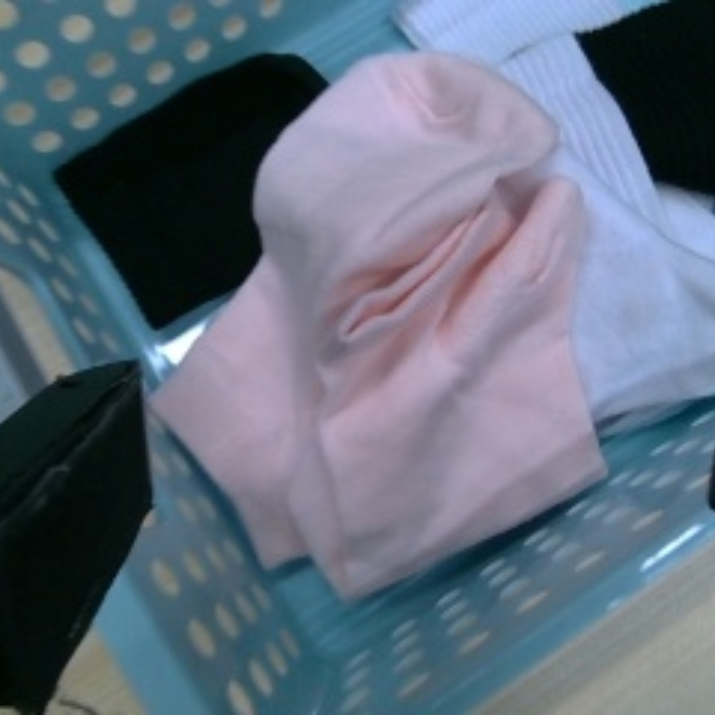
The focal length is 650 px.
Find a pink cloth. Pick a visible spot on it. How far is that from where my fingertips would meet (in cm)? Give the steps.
Where the fingertips would meet: at (427, 400), depth: about 11.4 cm
Pink cloth: at (370, 400), depth: about 17.9 cm
Forward = object depth - fingertip depth = 17.9 - 11.4 = 6.5 cm
Right of the fingertips: about -1.0 cm
Down from the fingertips: about 0.4 cm
Straight-line distance = sqrt(forward^2 + right^2 + down^2) = sqrt(6.5^2 + (-1.0)^2 + 0.4^2) = 6.6 cm
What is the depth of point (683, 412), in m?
0.200
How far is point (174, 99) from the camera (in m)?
0.230
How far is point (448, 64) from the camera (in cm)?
20.3
